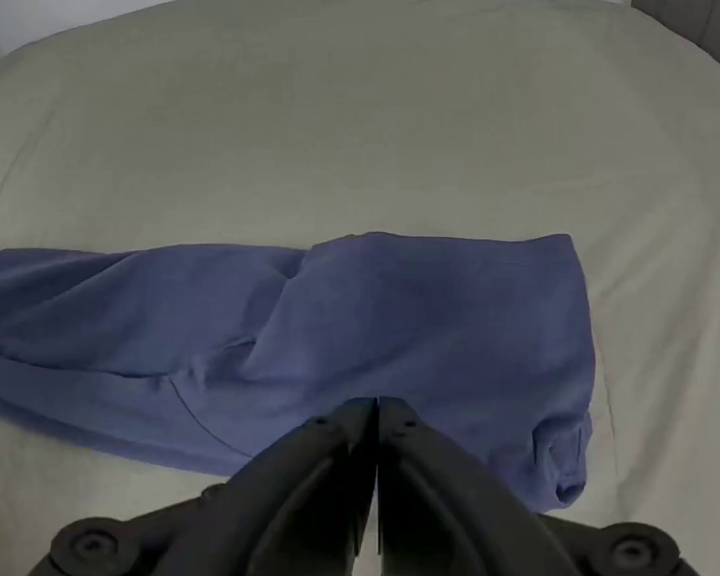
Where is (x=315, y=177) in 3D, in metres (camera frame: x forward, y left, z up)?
(0.294, 0.037, 0.090)

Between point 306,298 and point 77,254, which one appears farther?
point 77,254

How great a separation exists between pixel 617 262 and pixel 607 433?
13.0 cm

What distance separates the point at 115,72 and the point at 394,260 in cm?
58.6

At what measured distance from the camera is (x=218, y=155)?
1.034 ft

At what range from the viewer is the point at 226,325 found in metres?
0.207

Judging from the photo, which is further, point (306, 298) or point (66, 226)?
point (66, 226)

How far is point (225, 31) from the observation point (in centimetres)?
49.3

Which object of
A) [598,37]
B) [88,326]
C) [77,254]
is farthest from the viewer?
[598,37]

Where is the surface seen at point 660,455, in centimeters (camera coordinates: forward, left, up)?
(17.1, -18.6, -11.4)

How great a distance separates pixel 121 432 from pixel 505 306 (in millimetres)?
242

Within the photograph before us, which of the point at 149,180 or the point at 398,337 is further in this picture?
the point at 149,180

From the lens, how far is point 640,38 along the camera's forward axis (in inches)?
17.31

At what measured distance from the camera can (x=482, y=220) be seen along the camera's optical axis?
0.265 m

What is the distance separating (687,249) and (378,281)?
0.271 meters

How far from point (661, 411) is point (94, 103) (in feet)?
2.313

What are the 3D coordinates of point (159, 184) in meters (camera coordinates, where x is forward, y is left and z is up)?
(0.300, 0.183, 0.089)

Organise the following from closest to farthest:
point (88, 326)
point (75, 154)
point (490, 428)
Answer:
point (490, 428) → point (88, 326) → point (75, 154)

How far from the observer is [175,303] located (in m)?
0.213

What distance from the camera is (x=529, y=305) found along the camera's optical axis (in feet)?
0.623

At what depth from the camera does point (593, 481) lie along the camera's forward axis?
0.173 meters

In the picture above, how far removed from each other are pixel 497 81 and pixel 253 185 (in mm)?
296

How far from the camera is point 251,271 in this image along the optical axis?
216 millimetres
